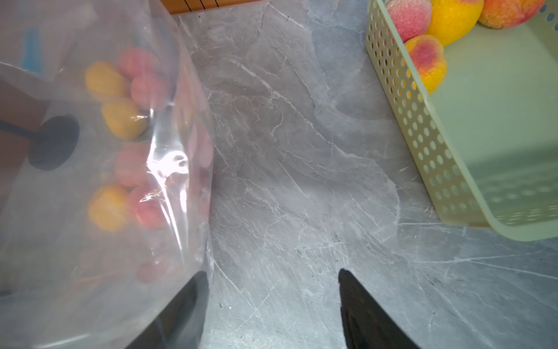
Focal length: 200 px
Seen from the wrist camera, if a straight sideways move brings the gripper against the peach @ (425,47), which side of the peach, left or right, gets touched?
left

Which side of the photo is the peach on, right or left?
right

